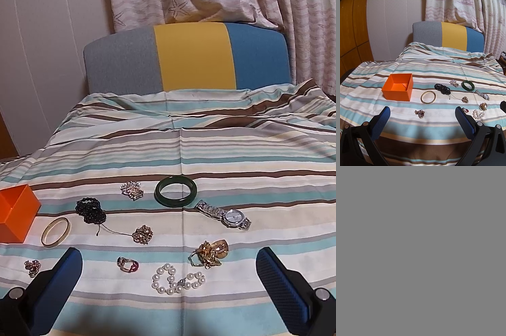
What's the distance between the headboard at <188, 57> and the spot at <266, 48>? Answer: 45.1 cm
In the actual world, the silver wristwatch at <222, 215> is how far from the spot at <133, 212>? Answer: 14.2 cm
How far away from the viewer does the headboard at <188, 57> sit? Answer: 93.6 cm
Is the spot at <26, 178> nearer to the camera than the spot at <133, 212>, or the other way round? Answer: the spot at <133, 212>
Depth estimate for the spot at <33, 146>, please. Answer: 149.7 cm
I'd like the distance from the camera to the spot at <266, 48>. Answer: 92.7 cm
